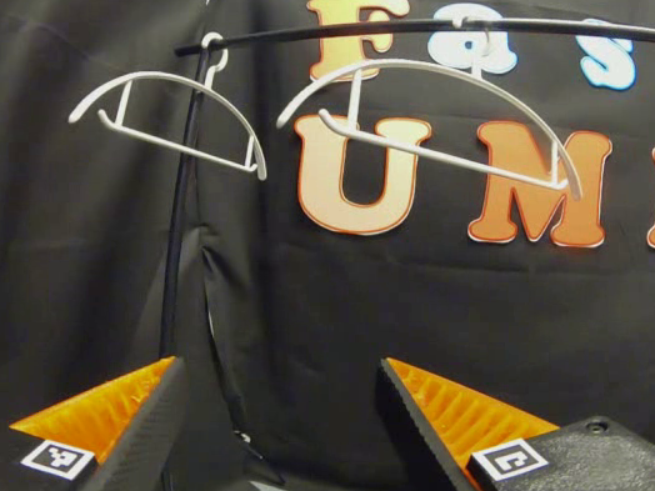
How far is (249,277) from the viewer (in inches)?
38.72

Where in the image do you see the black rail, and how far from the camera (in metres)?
(551, 26), 0.337 metres

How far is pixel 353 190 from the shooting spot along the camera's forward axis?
920 mm

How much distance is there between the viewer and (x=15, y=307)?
45.4 centimetres

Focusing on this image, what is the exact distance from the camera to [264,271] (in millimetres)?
990

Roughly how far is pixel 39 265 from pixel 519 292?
971 millimetres

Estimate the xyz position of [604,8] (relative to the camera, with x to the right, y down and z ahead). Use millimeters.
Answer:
(811, -681, 717)

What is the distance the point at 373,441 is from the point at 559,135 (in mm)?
1025

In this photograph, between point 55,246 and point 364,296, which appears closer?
point 55,246

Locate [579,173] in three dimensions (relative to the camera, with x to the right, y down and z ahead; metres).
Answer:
(0.594, -0.160, 0.788)

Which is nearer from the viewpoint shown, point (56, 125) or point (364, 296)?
point (56, 125)

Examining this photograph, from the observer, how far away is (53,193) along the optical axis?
532mm

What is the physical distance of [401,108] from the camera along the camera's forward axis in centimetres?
89.0

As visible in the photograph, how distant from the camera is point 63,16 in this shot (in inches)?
17.88

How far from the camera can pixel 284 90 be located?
36.80 inches

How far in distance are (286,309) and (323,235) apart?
0.23 metres

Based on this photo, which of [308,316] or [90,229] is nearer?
[90,229]

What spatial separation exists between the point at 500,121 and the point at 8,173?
3.254 feet
